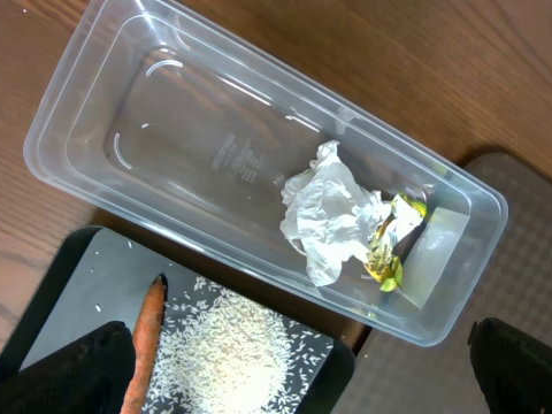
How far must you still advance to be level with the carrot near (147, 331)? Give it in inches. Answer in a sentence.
The forward distance from the fingertips along the tool axis to the carrot near (147, 331) is 6.8 inches.
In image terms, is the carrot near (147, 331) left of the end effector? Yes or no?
Yes.
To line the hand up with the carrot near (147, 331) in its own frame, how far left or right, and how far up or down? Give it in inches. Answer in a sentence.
To line the gripper up with the carrot near (147, 331) in its own frame, it should move 5.2 inches left and 6.6 inches down.
